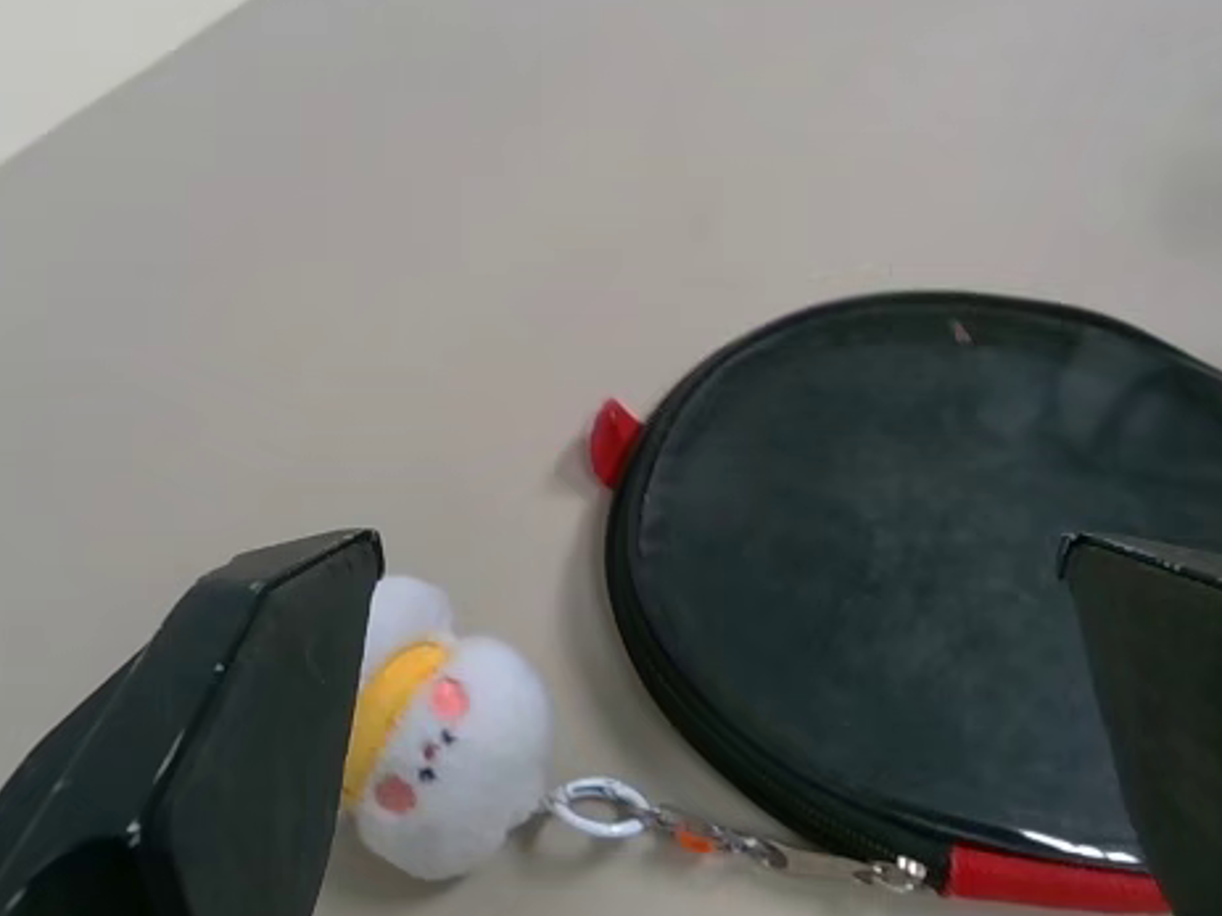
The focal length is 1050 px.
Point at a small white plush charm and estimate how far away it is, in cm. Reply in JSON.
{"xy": [447, 761], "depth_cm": 19.5}
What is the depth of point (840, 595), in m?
0.24
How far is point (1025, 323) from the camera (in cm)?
29.0
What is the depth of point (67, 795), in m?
0.06
